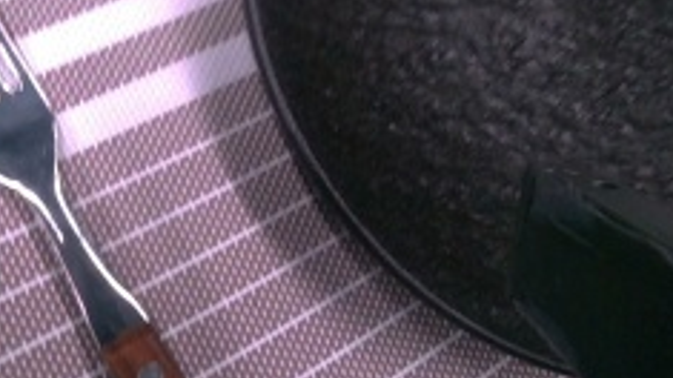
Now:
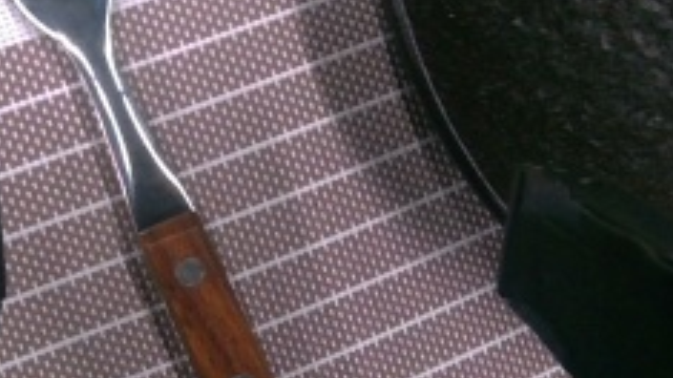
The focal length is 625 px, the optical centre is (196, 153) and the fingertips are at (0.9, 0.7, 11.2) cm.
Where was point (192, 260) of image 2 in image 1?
[151, 364]
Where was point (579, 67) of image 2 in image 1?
[450, 157]
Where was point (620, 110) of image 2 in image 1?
[491, 187]
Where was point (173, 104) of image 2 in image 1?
[119, 231]
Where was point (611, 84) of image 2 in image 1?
[479, 167]
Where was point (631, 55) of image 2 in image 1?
[490, 143]
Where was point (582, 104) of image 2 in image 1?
[459, 186]
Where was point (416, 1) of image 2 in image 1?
[305, 120]
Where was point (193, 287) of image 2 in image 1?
out of view
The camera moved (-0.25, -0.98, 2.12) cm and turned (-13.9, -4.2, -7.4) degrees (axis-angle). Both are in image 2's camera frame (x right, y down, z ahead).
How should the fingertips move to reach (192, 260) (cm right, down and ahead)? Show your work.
Same point in image 1: (151, 364)
Lens distortion: small
Without the rotation = (151, 364) rotated by (13.9, 4.2, 7.4) degrees = (182, 201)
Parallax in y = 201 - 260 = -59 px
Pixels from centre = 201 - 153 = 48 px
Depth = (focal length · move down - pixels from centre · move ahead) / parallax = (625 · (-0.98) - 48 · 2.12) / (-59) = (-612.5 - 101.76) / (-59) = -714.26 / (-59) = 12.1 cm
Right of the camera = (x - centre x) · depth / focal length = (192 - 196) · 12.1 / 625 = -0.1 cm
Down from the camera = (y - centre y) · depth / focal length = (260 - 153) · 12.1 / 625 = 2.1 cm
From the fingertips = (right, down, depth) - fingertips = (-0.1, 2.1, 12.1) - (0.9, 0.7, 11.2) = (-1.0, 1.4, 0.9) cm
If I closed now, would that point be between the fingertips? maybe
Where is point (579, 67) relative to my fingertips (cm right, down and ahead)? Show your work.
Same point in image 1: (450, 157)
Lens distortion: small
Without the rotation = (450, 157) rotated by (13.9, 4.2, 7.4) degrees = (519, 39)
Parallax in x = 519 - 579 = -60 px
Pixels from centre = 519 - 196 = 323 px
Depth = (focal length · move right - pixels from centre · move ahead) / parallax = (625 · (-0.25) - 323 · 2.12) / (-60) = (-156.25 - 684.76) / (-60) = -841.01 / (-60) = 14.0 cm
Right of the camera = (x - centre x) · depth / focal length = (579 - 196) · 14.0 / 625 = 8.6 cm
Down from the camera = (y - centre y) · depth / focal length = (67 - 153) · 14.0 / 625 = -1.9 cm
From the fingertips = (right, down, depth) - fingertips = (8.6, -1.9, 14.0) - (0.9, 0.7, 11.2) = (7.7, -2.6, 2.8) cm
If I closed now, would that point be between the fingertips? no
